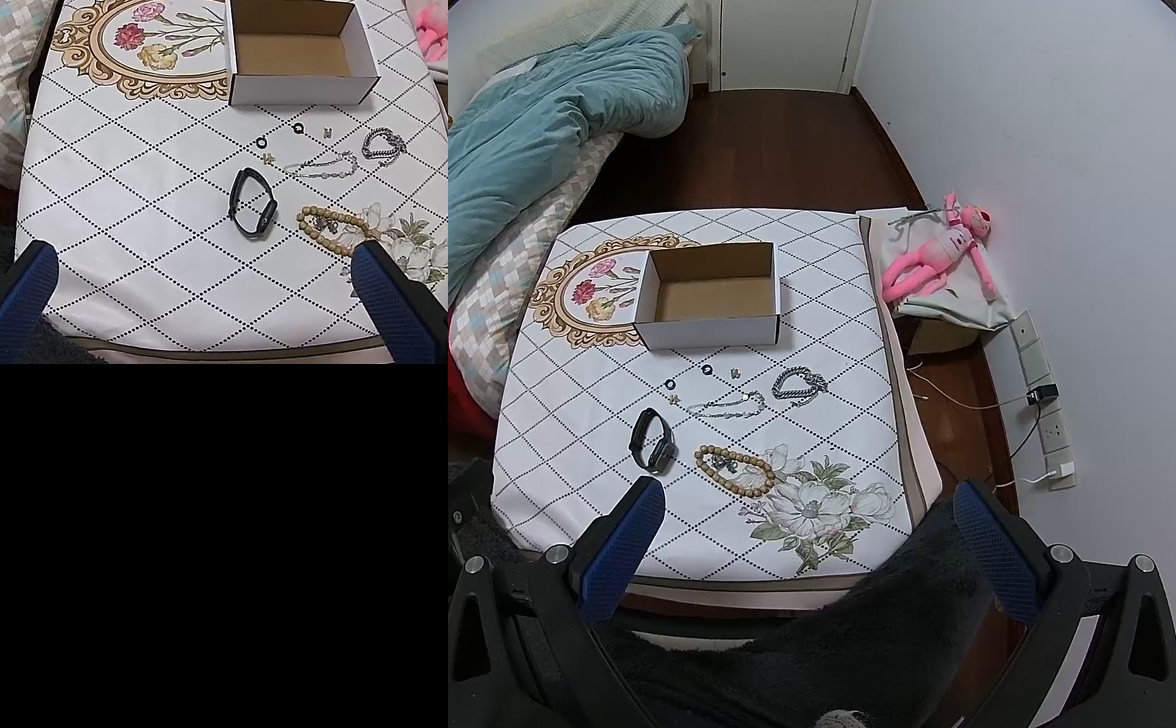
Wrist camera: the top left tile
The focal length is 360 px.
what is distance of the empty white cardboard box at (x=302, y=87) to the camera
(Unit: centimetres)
39.2 centimetres
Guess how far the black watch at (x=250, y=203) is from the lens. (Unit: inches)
15.7 inches
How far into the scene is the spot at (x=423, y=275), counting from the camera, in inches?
15.2 inches
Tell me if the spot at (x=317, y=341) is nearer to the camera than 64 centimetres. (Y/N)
Y
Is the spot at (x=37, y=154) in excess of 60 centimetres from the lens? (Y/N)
N
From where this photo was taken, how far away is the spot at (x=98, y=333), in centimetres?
34.6 centimetres
